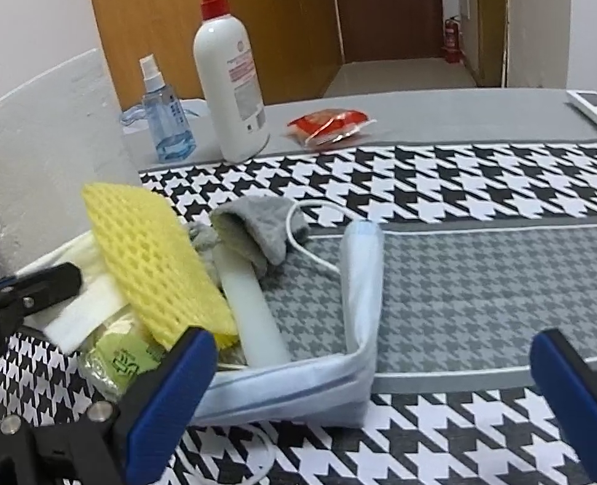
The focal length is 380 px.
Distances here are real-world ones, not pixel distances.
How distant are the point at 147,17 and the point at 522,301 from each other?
163.8 cm

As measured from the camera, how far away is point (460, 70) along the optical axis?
283.6 cm

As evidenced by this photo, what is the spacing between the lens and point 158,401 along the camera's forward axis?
82mm

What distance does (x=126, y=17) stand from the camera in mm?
1280

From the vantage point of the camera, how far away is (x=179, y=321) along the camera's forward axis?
16.3 centimetres

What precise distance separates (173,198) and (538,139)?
0.360 m

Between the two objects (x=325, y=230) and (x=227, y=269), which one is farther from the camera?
(x=325, y=230)

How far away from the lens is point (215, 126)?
0.360 m

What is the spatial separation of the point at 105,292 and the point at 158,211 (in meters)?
0.055

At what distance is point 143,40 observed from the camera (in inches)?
52.67

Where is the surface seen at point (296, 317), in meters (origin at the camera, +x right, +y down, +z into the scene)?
(-0.002, 0.042, 0.208)

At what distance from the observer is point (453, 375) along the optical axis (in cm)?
15.5

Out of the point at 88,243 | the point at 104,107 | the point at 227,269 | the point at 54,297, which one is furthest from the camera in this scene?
the point at 104,107

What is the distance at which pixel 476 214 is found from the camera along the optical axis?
0.775 ft

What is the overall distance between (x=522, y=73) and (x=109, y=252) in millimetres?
1868

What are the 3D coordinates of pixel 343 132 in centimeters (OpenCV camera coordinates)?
(4.1, -10.5, 34.8)

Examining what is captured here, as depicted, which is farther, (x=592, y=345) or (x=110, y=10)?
(x=110, y=10)

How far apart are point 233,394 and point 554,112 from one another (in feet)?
1.386

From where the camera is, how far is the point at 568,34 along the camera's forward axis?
0.844 metres

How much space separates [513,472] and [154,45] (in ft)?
5.534

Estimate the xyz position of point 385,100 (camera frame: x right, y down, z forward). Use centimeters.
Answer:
(10.5, -17.7, 43.7)

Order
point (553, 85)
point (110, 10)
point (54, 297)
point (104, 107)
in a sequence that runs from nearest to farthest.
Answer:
point (54, 297)
point (104, 107)
point (553, 85)
point (110, 10)

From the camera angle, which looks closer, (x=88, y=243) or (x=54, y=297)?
(x=54, y=297)
